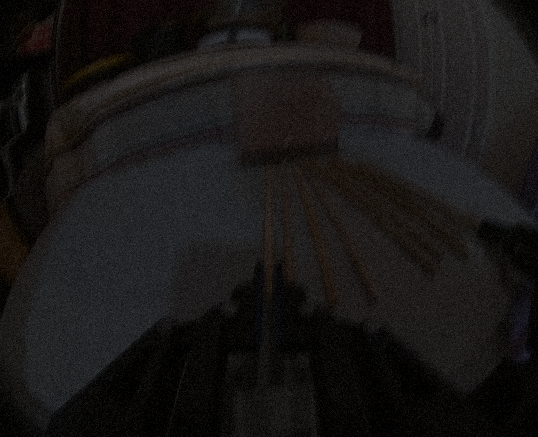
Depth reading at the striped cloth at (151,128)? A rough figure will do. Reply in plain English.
About 43cm.
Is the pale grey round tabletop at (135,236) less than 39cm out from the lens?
Yes.
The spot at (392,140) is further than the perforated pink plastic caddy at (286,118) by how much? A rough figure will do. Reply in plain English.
The spot at (392,140) is 15cm farther back.
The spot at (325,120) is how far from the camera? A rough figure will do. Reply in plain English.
Roughly 31cm from the viewpoint.
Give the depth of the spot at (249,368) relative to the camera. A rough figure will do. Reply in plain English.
It's roughly 10cm from the lens.
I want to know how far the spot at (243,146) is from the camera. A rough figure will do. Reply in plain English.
31cm or so.
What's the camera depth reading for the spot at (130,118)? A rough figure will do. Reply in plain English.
Roughly 40cm.
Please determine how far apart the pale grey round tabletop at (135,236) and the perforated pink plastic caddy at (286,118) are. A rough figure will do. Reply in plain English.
Approximately 27cm.
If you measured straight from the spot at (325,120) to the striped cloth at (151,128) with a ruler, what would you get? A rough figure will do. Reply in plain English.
Close to 42cm.
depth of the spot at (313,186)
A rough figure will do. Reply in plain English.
Somewhere near 26cm.
